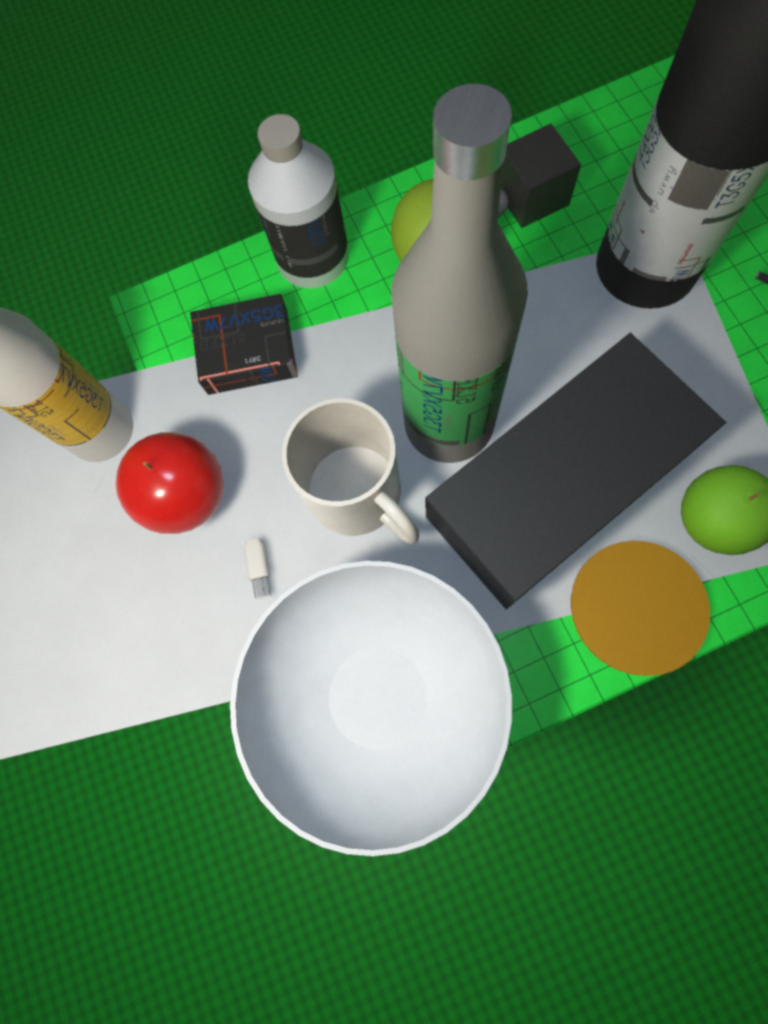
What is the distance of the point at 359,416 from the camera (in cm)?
46.6

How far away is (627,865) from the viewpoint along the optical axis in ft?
3.43

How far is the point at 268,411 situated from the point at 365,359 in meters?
0.10

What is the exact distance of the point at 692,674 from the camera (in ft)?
3.65

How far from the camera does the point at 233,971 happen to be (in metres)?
1.04

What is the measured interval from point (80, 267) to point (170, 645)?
122.2 cm

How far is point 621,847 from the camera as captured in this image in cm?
105.2

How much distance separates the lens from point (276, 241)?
52.8 centimetres

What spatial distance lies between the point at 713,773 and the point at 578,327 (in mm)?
878

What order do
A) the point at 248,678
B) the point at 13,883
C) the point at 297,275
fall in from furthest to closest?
the point at 13,883 → the point at 297,275 → the point at 248,678

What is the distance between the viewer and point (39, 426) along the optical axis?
47.3 centimetres

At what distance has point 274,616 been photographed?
0.44 m

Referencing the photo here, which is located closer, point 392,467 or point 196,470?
point 392,467

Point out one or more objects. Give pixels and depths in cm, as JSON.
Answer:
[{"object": "coaster", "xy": [640, 608], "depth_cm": 48.4}, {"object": "box", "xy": [243, 344], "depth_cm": 53.9}]

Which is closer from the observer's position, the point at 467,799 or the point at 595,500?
the point at 467,799

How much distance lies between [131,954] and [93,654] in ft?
2.80

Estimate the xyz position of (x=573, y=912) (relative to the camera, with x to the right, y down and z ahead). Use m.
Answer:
(0.305, 0.646, 1.033)

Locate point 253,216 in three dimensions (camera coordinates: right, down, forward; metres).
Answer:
(-0.289, -0.653, 1.417)
